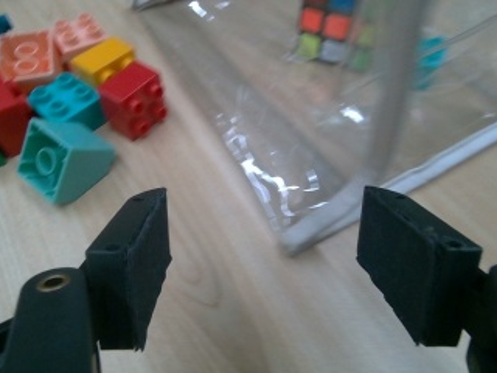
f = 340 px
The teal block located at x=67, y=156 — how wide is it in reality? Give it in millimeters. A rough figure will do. 40 mm
